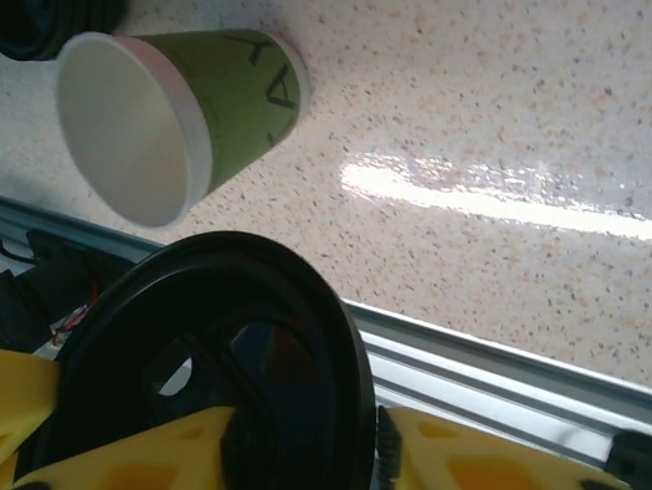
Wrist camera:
Let me know the depth of the takeout coffee cup @ (x=189, y=118). Roughly is fine.

7in

How far away from the viewer does the lid @ (x=212, y=342) sit? Roughly is fine.

5in

Report the depth value at point (x=575, y=323). Roughly is fine.

10in

From this vantage point, how far off is point (x=590, y=97)? Roughly is fine.

8in

How far does point (x=363, y=20) lie from the point of view of this shot? Roughly is fine.

9in

Does point (x=128, y=333) sit beyond the 2in mark from the camera? (yes/no)

Yes

